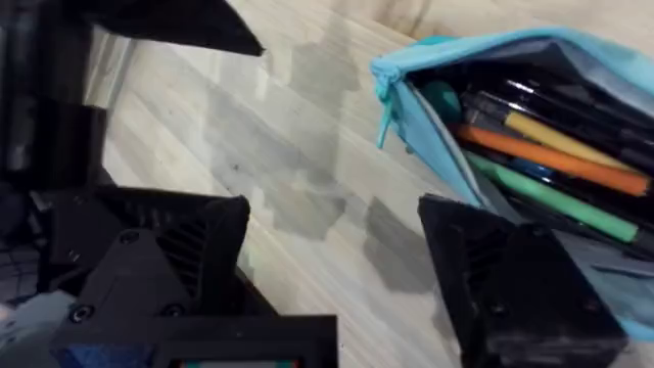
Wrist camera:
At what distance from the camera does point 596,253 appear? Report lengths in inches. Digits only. 7.9
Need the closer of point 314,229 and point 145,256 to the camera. point 145,256
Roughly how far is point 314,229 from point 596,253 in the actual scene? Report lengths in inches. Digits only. 8.7
